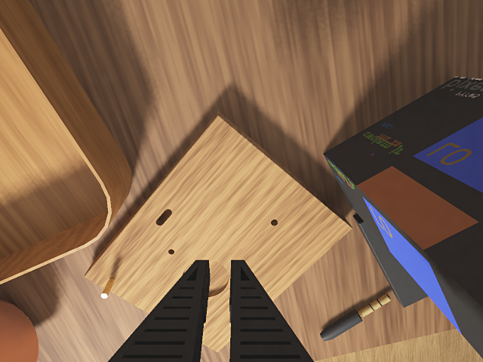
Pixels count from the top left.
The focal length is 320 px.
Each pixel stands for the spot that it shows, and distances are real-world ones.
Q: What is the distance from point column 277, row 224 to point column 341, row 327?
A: Around 120 millimetres
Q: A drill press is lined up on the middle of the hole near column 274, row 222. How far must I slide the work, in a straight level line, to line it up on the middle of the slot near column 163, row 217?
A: Around 76 millimetres
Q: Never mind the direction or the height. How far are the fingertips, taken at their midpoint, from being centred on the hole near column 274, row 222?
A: Around 40 millimetres
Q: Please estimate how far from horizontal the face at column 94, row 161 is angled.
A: Around 90°
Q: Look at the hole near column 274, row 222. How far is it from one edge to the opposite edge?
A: Around 5 millimetres
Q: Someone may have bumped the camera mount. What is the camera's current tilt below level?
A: Around 68°
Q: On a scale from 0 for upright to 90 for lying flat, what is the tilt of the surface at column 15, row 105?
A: Around 90°
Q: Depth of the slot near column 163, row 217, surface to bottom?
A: Around 8 millimetres
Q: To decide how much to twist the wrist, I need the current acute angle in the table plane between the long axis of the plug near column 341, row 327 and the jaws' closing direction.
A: Around 39°
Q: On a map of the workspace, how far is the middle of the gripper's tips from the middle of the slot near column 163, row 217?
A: Around 39 millimetres
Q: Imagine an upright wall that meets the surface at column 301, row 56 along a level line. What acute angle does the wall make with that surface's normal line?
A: Around 0°
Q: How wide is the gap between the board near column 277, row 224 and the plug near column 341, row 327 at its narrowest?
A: Around 64 millimetres
